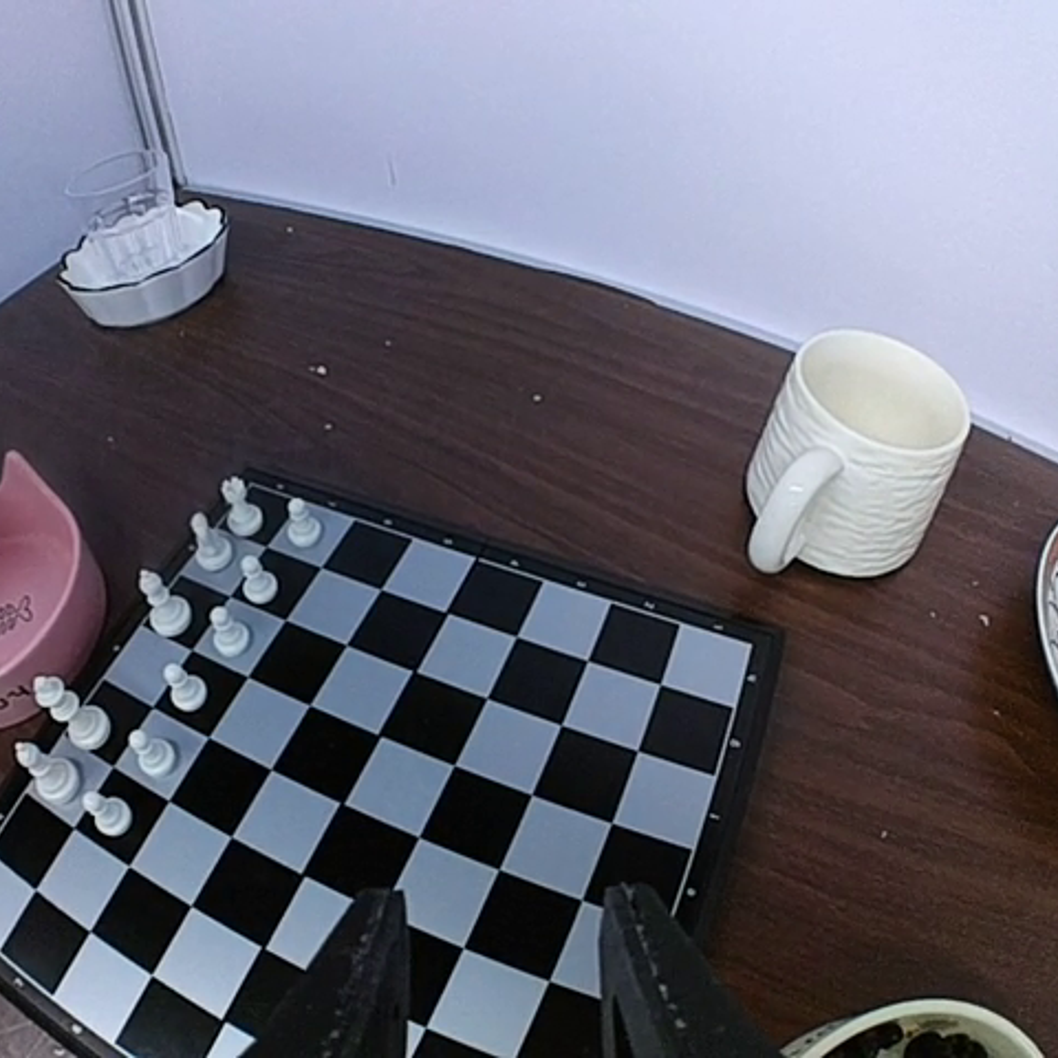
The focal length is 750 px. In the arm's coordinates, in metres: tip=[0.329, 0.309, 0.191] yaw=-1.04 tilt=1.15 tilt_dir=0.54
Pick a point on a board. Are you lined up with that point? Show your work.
Board: pixel (494, 732)
Going straight down, the gripper lands at: (521, 1016)
Error right in the picture ≈ -0.008 m
Error up in the picture ≈ 0.109 m
Picture right, in the arm's axes = (cos(yaw), sin(yaw)) = (cos(-1.04), sin(-1.04)) = (0.506, -0.862)
Picture up, in the arm's axes = (-sin(yaw), cos(yaw)) = (0.862, 0.506)
Move = error right × picture right + error up × picture up = -0.008 × (0.506, -0.862) + 0.109 × (0.862, 0.506) = (0.090, 0.062) m
Goal = tip + move = (0.329, 0.309) + (0.090, 0.062) = (0.419, 0.371) m
Length of the move = √(0.090² + 0.062²) = 0.109 m
Lined up (within 0.02 m)? 0.109 ≥ 0.02, so no
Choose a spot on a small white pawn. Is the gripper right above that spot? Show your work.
Small white pawn: pixel (258, 585)
Going straight down, the gripper lands at: (521, 1016)
Error right in the picture ≈ -0.113 m
Error up in the picture ≈ 0.177 m
Picture right, in the arm's axes = (cos(yaw), sin(yaw)) = (cos(-1.04), sin(-1.04)) = (0.506, -0.862)
Picture up, in the arm's axes = (-sin(yaw), cos(yaw)) = (0.862, 0.506)
Move = error right × picture right + error up × picture up = -0.113 × (0.506, -0.862) + 0.177 × (0.862, 0.506) = (0.095, 0.187) m
Goal = tip + move = (0.329, 0.309) + (0.095, 0.187) = (0.424, 0.496) m
Length of the move = √(0.095² + 0.187²) = 0.210 m
Lined up (within 0.02 m)? 0.210 ≥ 0.02, so no
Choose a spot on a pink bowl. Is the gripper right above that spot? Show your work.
Pink bowl: pixel (34, 589)
Going straight down, the gripper lands at: (521, 1016)
Error right in the picture ≈ -0.247 m
Error up in the picture ≈ 0.182 m
Picture right, in the arm's axes = (cos(yaw), sin(yaw)) = (cos(-1.04), sin(-1.04)) = (0.506, -0.862)
Picture up, in the arm's axes = (-sin(yaw), cos(yaw)) = (0.862, 0.506)
Move = error right × picture right + error up × picture up = -0.247 × (0.506, -0.862) + 0.182 × (0.862, 0.506) = (0.032, 0.305) m
Goal = tip + move = (0.329, 0.309) + (0.032, 0.305) = (0.361, 0.614) m
Length of the move = √(0.032² + 0.305²) = 0.307 m
Lined up (within 0.02 m)? 0.307 ≥ 0.02, so no
